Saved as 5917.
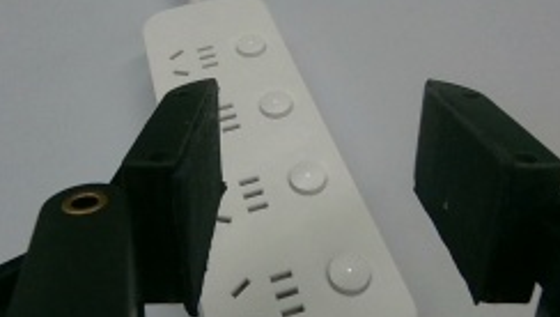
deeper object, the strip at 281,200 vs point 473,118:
the strip at 281,200
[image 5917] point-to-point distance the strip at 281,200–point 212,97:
9 cm
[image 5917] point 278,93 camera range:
23 cm
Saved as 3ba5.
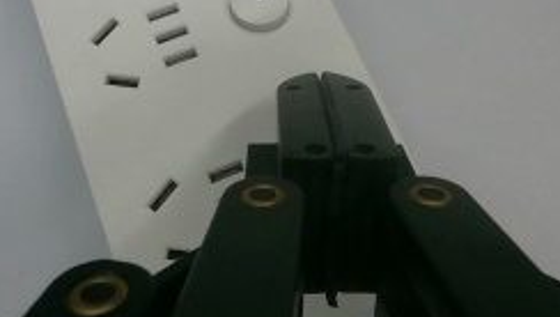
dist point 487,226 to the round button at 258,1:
8 cm
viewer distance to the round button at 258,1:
12 cm
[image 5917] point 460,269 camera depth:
9 cm
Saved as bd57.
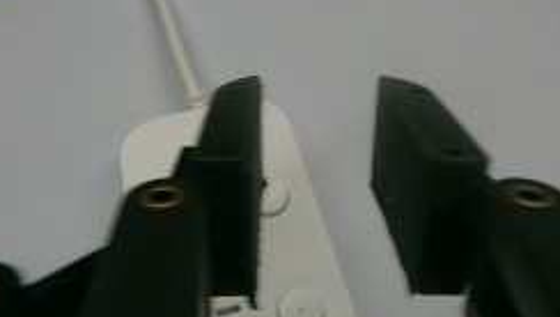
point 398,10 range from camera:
28 cm
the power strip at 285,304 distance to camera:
16 cm
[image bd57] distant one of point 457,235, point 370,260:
point 370,260
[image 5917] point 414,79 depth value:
27 cm
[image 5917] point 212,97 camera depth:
11 cm
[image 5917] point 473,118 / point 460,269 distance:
3 cm
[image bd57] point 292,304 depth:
16 cm
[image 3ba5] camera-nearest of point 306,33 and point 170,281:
point 170,281
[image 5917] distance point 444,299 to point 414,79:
12 cm
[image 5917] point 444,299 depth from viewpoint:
20 cm
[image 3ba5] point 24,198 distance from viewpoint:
14 cm
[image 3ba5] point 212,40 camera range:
12 cm
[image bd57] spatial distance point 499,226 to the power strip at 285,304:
10 cm
